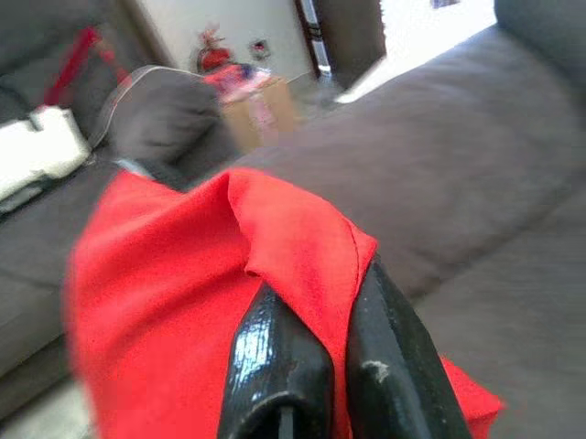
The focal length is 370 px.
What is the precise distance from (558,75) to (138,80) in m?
0.984

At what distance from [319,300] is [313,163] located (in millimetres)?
371

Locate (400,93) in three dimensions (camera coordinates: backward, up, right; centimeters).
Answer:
(-49.7, 16.7, 14.7)

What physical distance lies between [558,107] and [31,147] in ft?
3.809

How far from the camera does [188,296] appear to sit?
0.411 ft

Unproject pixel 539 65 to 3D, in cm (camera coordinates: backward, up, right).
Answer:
(-48.4, 20.1, 32.9)

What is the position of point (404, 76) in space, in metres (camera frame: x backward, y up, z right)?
(-0.540, 0.207, 0.166)

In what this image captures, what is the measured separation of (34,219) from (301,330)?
3.341 feet

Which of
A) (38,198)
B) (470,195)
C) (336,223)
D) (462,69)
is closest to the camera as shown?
(336,223)

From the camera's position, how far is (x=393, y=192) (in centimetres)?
40.4

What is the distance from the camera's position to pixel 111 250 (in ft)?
0.465

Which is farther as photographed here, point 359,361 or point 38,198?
point 38,198

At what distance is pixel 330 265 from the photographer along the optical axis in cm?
7.0

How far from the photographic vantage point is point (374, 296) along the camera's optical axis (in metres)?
0.066

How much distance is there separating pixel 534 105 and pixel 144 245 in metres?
0.508

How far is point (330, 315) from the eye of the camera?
64mm

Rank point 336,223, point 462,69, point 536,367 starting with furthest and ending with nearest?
point 462,69, point 536,367, point 336,223

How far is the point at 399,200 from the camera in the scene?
0.402m

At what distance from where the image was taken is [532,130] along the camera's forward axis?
1.478 ft

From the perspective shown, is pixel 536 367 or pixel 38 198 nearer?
pixel 536 367

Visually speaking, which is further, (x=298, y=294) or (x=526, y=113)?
(x=526, y=113)

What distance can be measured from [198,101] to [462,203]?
643 millimetres

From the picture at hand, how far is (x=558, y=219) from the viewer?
42.9 cm
